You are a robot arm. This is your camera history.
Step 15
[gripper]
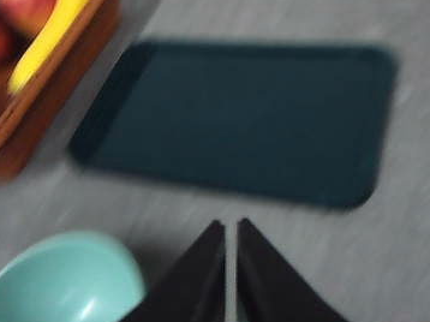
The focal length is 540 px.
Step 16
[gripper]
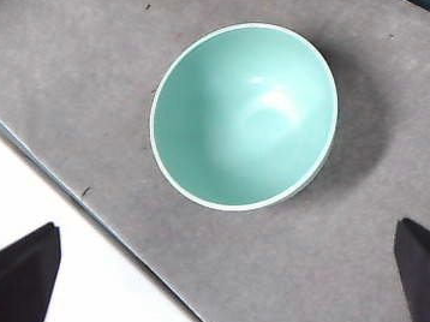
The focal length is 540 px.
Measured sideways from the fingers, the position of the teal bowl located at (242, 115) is 1.0 cm right.
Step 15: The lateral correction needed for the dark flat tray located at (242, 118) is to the right.
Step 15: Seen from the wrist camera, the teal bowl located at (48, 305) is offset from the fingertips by 12.5 cm left.
